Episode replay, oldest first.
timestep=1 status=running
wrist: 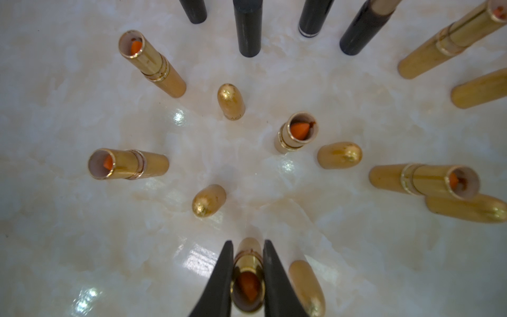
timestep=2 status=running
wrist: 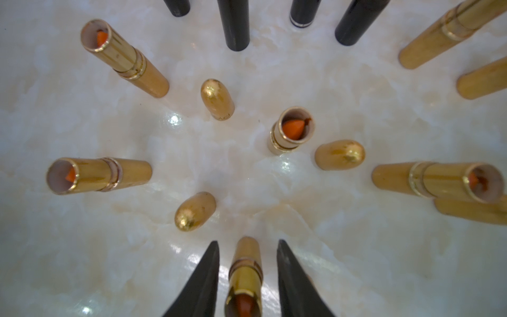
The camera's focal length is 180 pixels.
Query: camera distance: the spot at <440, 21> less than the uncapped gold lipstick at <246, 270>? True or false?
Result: False
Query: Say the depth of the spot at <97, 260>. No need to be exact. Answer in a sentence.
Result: Relative to the camera, the spot at <97, 260> sits at a depth of 0.13 m.
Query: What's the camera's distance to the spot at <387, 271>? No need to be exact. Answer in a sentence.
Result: Looking through the camera, the spot at <387, 271> is about 0.13 m away.
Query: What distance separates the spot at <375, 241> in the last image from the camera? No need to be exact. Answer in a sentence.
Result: Measured from the camera, the spot at <375, 241> in the last image is 0.13 m away.
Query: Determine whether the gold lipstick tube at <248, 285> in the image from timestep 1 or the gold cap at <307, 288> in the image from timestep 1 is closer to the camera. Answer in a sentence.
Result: Of the gold lipstick tube at <248, 285> in the image from timestep 1 and the gold cap at <307, 288> in the image from timestep 1, the one in front from the camera's view is the gold lipstick tube.
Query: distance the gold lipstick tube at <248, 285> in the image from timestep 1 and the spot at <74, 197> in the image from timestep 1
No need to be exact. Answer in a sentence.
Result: The distance separating the gold lipstick tube at <248, 285> in the image from timestep 1 and the spot at <74, 197> in the image from timestep 1 is roughly 0.17 m.
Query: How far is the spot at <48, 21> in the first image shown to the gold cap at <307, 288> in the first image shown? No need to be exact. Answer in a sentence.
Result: Between the spot at <48, 21> in the first image shown and the gold cap at <307, 288> in the first image shown, the distance is 0.31 m.
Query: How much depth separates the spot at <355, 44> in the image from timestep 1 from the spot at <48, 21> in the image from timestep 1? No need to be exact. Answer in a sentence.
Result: The spot at <48, 21> in the image from timestep 1 is more remote from the camera than the spot at <355, 44> in the image from timestep 1 by 0.03 m.
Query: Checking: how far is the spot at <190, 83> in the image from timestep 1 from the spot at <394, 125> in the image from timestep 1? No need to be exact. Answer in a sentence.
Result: The distance from the spot at <190, 83> in the image from timestep 1 to the spot at <394, 125> in the image from timestep 1 is 0.18 m.
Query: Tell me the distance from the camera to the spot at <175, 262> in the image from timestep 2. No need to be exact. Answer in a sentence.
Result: The distance from the camera to the spot at <175, 262> in the image from timestep 2 is 0.13 m.
